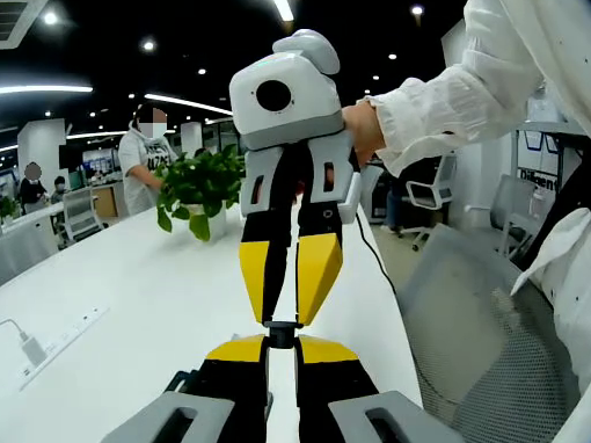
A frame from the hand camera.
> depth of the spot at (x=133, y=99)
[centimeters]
Around 427.4 cm.
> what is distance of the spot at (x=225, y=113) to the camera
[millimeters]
Around 5617 mm.
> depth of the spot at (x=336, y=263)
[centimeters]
Around 12.9 cm.
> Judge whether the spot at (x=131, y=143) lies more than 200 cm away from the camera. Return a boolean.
False
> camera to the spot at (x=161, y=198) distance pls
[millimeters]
Around 681 mm.
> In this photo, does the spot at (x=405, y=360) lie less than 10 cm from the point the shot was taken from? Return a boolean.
False
